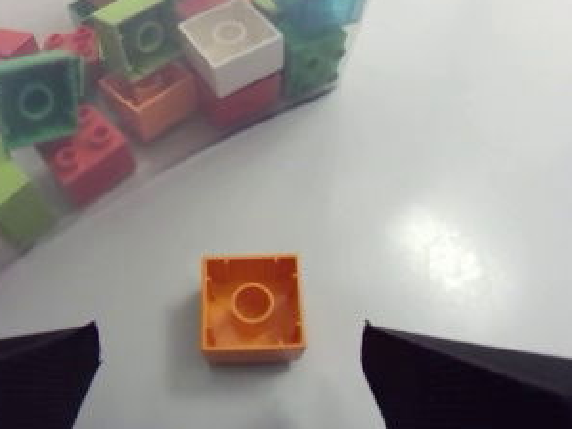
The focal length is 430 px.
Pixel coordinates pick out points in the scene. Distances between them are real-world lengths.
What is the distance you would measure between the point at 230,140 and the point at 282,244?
0.184ft

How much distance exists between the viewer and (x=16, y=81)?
0.096 metres

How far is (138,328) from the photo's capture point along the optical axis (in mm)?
146

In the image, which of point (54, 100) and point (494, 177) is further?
point (494, 177)

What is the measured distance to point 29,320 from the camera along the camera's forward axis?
142 millimetres

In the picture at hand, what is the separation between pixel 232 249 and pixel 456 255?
0.091 metres

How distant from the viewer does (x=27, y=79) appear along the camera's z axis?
0.099 m

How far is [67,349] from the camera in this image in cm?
8.2

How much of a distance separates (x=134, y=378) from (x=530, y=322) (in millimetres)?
156

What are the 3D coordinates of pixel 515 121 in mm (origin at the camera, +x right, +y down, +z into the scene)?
(129, -51, 215)

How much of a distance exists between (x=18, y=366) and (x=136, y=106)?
0.100m

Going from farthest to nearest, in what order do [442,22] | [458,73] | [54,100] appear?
[442,22] > [458,73] > [54,100]

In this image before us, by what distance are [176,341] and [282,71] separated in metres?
0.116

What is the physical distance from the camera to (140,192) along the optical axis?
175mm

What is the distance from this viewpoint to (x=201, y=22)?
0.126 m

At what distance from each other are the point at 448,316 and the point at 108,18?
153mm

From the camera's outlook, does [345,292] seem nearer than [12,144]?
No

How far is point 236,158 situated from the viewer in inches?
7.39

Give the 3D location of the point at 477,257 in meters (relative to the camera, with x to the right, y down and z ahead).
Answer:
(0.081, 0.017, 0.170)

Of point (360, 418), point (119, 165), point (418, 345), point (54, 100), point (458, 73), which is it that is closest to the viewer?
point (418, 345)

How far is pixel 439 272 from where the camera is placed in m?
0.165

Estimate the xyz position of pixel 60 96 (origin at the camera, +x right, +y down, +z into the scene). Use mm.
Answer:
(-66, -35, 112)

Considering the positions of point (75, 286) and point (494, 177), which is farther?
point (494, 177)
